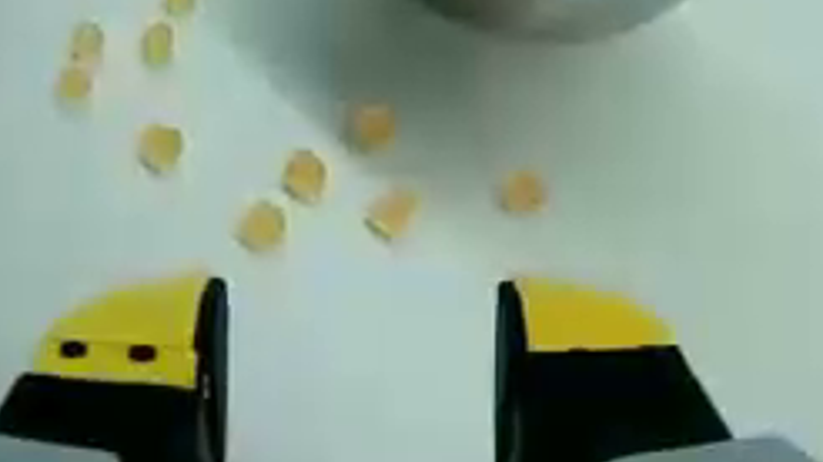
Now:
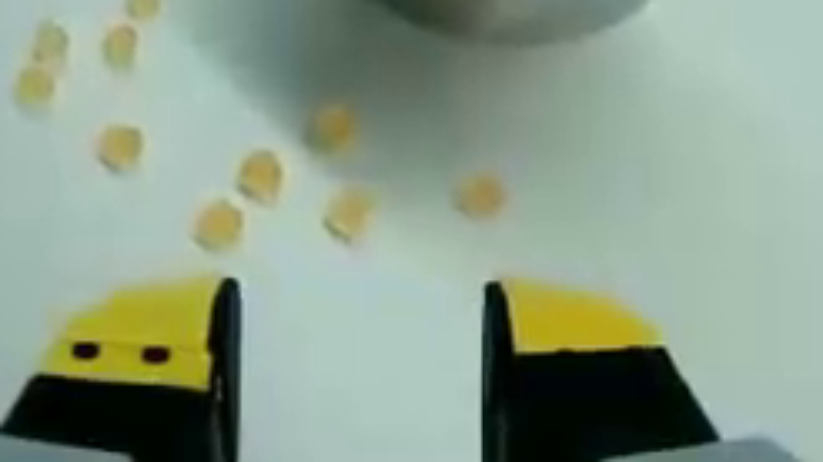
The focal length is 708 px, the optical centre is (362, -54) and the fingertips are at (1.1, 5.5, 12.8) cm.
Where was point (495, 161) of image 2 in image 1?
[536, 158]
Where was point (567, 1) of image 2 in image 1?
out of view
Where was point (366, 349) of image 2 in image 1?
[403, 348]
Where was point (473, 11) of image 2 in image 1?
[511, 9]
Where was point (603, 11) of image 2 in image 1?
[640, 9]
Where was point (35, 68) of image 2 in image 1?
[72, 67]
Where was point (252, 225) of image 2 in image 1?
[295, 225]
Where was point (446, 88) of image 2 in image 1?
[486, 86]
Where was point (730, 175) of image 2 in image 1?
[763, 172]
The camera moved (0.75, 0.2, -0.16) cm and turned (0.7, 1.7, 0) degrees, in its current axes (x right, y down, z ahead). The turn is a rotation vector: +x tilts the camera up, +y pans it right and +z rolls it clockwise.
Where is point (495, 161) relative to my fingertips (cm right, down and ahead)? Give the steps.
Match in image 1: (536, 158)
Lens distortion: too large to triangulate
Depth by eye ≈ 26.2 cm
Right of the camera ≈ 5.1 cm
Down from the camera ≈ 8.3 cm
Offset = (right, down, depth) − fingertips = (5.1, 8.3, 26.2) − (1.1, 5.5, 12.8) = (4.0, 2.8, 13.4) cm
Would the fingertips close on that exact spot? no
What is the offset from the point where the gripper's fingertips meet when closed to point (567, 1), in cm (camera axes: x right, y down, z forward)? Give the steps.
Match in image 1: out of view, so can't triangulate
Depth by eye ≈ 24.5 cm
Right of the camera ≈ 7.3 cm
Down from the camera ≈ 2.0 cm
Offset = (right, down, depth) − fingertips = (7.3, 2.0, 24.5) − (1.1, 5.5, 12.8) = (6.2, -3.5, 11.7) cm
Would the fingertips close on that exact spot? no
